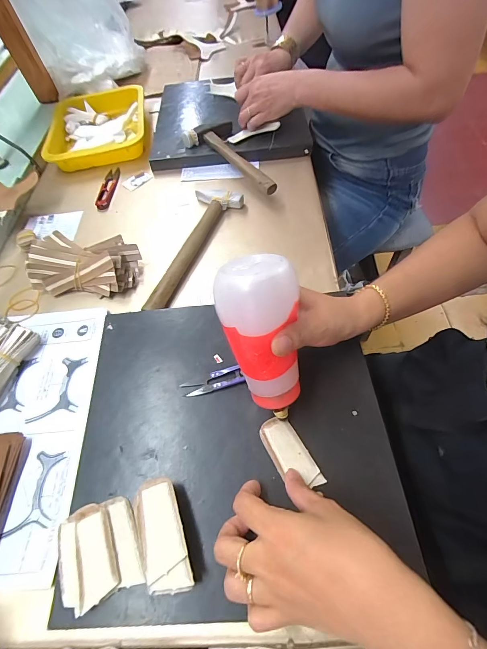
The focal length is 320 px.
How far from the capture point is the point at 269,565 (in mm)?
213

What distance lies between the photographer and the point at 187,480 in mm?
302

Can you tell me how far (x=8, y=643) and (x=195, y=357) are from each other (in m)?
0.29

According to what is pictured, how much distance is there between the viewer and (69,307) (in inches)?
17.67

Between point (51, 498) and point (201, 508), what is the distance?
0.16 meters

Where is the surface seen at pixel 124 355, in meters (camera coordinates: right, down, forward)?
(-0.141, 0.037, 0.377)

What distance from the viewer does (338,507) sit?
0.761ft

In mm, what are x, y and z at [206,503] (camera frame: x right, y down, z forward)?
(-34, 163, 290)

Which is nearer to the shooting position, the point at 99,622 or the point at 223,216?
the point at 99,622

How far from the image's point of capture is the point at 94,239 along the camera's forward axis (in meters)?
0.54

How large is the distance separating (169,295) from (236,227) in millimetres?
164

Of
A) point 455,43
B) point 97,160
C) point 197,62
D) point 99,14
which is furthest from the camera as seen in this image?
point 197,62

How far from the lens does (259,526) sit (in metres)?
0.22

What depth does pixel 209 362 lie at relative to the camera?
1.191 ft

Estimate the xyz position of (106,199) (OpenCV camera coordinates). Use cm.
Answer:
(-24.1, -22.0, 56.0)

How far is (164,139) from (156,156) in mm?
60

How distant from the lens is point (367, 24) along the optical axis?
45.7cm

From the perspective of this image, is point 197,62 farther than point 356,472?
Yes

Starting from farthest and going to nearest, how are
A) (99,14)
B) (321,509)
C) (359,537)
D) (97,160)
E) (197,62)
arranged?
(197,62) → (99,14) → (97,160) → (321,509) → (359,537)

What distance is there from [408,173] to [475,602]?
665mm

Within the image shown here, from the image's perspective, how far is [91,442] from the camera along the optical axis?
0.33 meters

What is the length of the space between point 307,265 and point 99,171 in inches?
18.17

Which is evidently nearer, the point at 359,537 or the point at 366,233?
the point at 359,537
